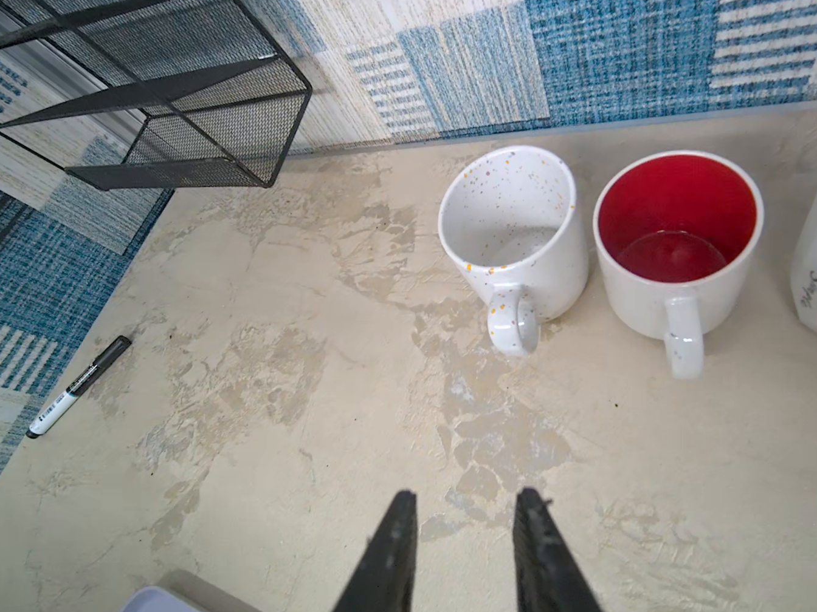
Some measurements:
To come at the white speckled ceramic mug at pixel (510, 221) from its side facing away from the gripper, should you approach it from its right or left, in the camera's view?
right
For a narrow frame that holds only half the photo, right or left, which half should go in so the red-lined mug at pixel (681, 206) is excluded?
left
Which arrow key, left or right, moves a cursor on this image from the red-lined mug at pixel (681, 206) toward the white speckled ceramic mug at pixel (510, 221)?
left
